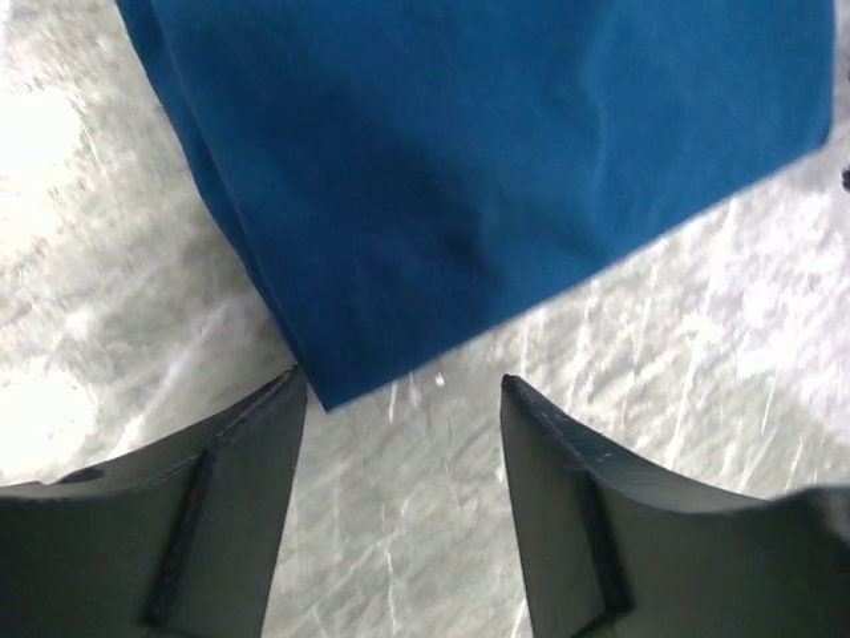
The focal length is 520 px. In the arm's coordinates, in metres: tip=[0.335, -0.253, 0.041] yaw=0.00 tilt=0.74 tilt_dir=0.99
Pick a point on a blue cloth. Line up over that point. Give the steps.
Blue cloth: at (417, 166)
Going straight down, the gripper lands at: (379, 364)
Gap right in the image ≈ 0.011 m
Gap up in the image ≈ 0.060 m
Image right, in the arm's axes = (cos(yaw), sin(yaw)) = (cos(0.00), sin(0.00)) = (1.000, 0.000)
Image up, in the arm's axes = (-sin(yaw), cos(yaw)) = (0.000, 1.000)
Move = gap right · image right + gap up · image up = 0.011 · (1.000, 0.000) + 0.060 · (0.000, 1.000) = (0.011, 0.060) m
New position = tip + move = (0.335, -0.253) + (0.011, 0.060) = (0.346, -0.193) m
Length of the move = √(0.011² + 0.060²) = 0.061 m
Lined up before the move (within 0.02 m)? 0.061 ≥ 0.02, so no
